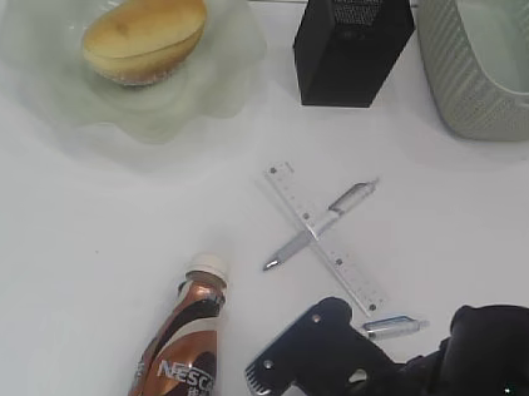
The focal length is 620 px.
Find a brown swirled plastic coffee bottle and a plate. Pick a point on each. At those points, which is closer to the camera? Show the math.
Brown swirled plastic coffee bottle: pixel (176, 375), depth: about 42.7 cm
Plate: pixel (41, 31), depth: about 52.9 cm
Compare the depths: 42.7 < 52.9
Closer: brown swirled plastic coffee bottle
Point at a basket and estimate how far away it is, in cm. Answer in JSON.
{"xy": [515, 68], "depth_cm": 67.8}
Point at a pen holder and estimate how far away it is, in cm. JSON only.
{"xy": [351, 40], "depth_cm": 52.0}
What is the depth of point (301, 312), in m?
0.53
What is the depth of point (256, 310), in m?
0.52
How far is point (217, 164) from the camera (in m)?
0.56
